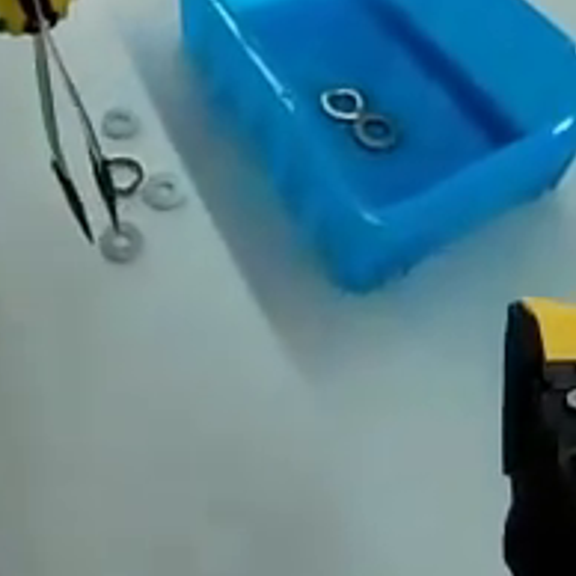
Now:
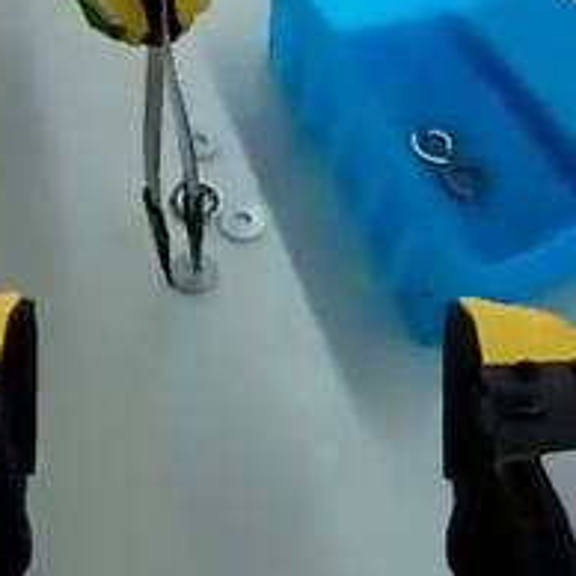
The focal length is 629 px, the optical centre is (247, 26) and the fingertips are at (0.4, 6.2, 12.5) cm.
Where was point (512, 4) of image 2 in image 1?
out of view
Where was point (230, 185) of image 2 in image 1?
[152, 158]
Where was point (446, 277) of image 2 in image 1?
[358, 223]
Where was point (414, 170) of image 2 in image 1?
[323, 128]
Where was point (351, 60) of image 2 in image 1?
[259, 31]
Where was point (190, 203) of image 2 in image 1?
[101, 176]
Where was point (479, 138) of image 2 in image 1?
[390, 93]
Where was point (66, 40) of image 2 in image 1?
out of view
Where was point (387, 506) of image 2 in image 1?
[331, 451]
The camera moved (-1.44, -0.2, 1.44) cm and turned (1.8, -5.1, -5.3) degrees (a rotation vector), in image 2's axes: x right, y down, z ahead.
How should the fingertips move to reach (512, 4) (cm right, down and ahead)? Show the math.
Match in image 1: out of view, so can't triangulate
Estimated depth ≈ 27.5 cm
Right of the camera ≈ 12.4 cm
Down from the camera ≈ -1.0 cm
From the fingertips = (right, down, depth) - fingertips = (12.4, -1.0, 27.5) - (0.4, 6.2, 12.5) = (12.0, -7.2, 15.0) cm
Between the fingers? no
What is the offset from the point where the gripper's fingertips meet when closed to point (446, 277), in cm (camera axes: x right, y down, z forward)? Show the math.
Match in image 1: (358, 223)
Lens distortion: too large to triangulate
Estimated depth ≈ 15.3 cm
Right of the camera ≈ 5.4 cm
Down from the camera ≈ 6.7 cm
From the fingertips = (right, down, depth) - fingertips = (5.4, 6.7, 15.3) - (0.4, 6.2, 12.5) = (5.0, 0.5, 2.8) cm
Between the fingers? no
